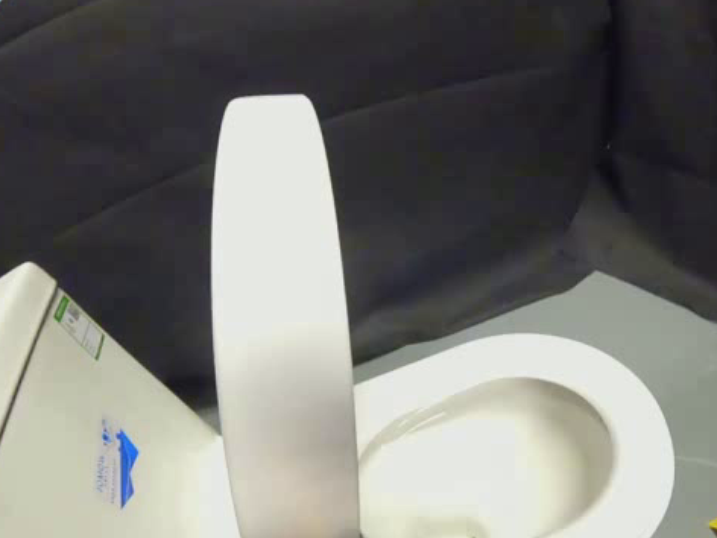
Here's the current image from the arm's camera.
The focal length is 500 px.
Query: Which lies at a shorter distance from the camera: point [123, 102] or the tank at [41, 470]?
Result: The tank at [41, 470]
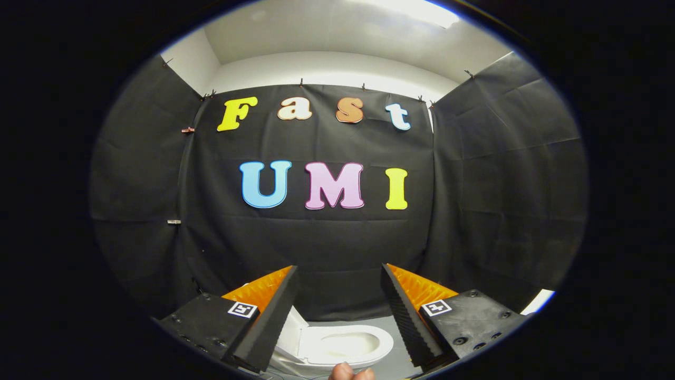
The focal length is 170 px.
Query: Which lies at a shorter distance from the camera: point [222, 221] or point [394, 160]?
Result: Point [222, 221]
